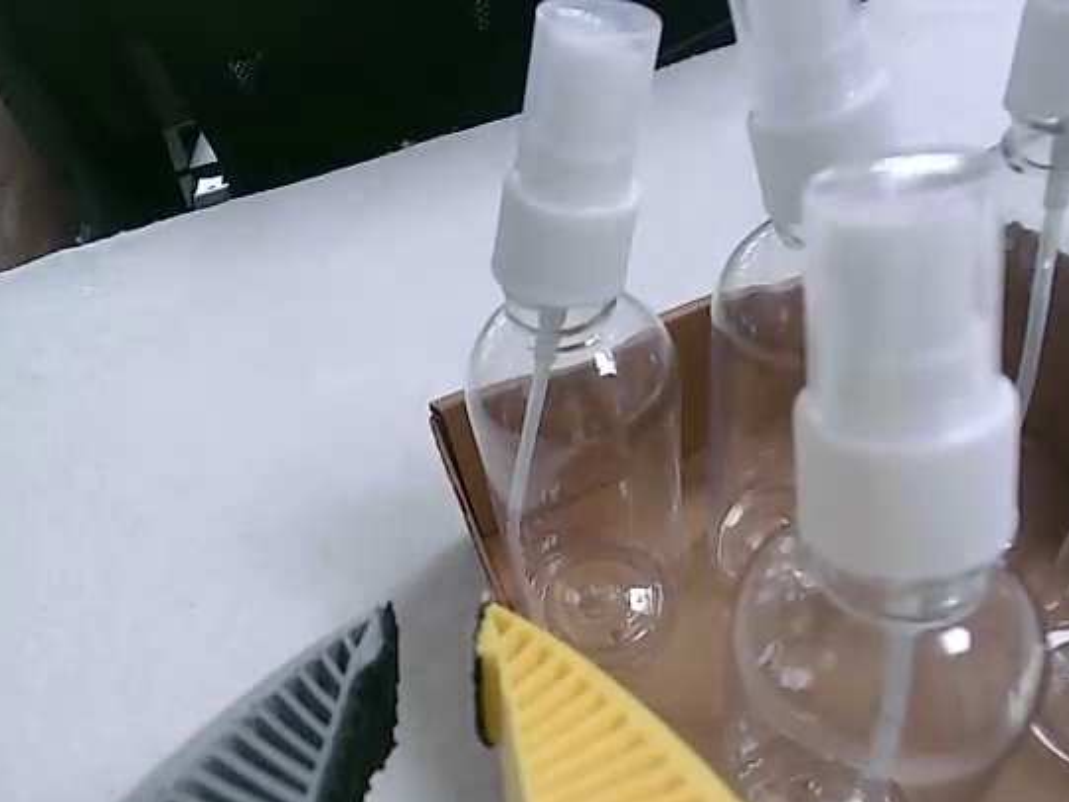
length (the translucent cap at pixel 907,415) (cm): 4.4
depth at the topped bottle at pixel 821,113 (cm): 13.8
